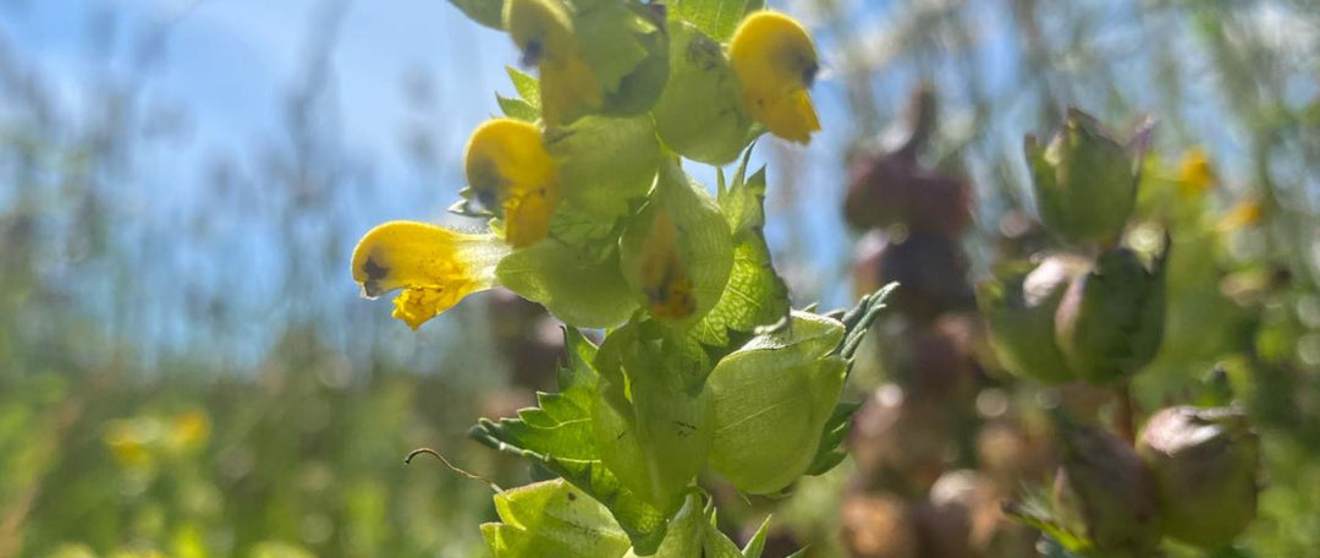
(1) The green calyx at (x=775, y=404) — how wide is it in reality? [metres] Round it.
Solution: roughly 0.01 metres
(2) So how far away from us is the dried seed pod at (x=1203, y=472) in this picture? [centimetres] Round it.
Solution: I'd say 17 centimetres.
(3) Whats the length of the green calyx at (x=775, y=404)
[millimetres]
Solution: About 14 millimetres, I think.
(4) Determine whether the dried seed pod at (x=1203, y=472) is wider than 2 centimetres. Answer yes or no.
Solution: No.
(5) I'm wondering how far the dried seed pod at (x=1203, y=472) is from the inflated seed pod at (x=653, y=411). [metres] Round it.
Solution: ~0.06 metres
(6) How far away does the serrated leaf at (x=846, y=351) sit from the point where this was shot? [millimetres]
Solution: Roughly 135 millimetres.
